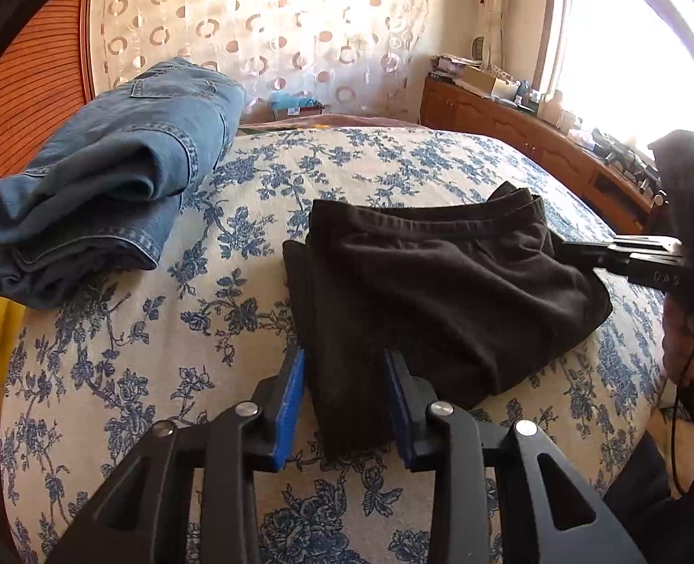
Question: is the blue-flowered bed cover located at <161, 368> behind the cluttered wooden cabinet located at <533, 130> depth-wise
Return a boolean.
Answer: false

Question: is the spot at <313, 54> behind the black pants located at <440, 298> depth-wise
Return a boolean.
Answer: true

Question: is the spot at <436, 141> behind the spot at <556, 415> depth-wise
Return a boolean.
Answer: true

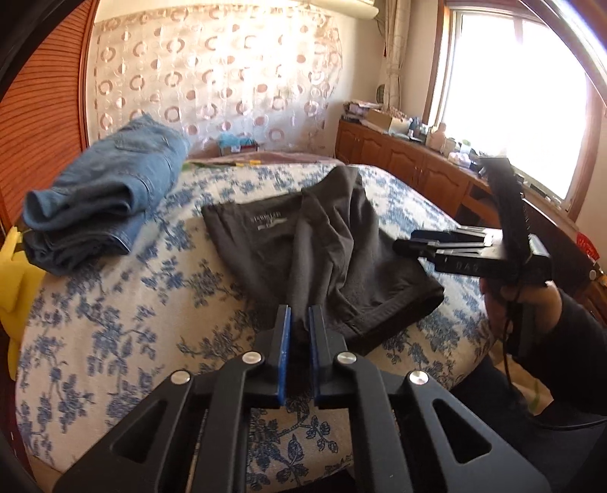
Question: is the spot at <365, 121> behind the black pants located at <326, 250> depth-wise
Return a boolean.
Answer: true

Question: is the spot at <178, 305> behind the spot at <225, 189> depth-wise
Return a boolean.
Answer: false

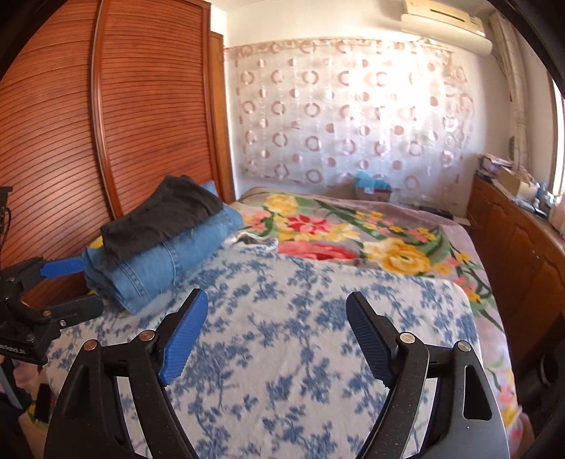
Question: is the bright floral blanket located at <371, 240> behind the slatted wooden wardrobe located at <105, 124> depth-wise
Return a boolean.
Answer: true

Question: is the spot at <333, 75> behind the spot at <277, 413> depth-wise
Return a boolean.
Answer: true

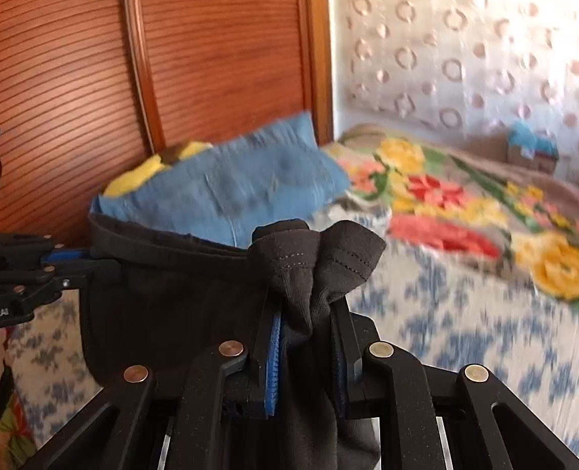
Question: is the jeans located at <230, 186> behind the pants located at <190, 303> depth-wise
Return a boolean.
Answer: true

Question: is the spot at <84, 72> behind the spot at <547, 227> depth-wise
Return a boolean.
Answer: false

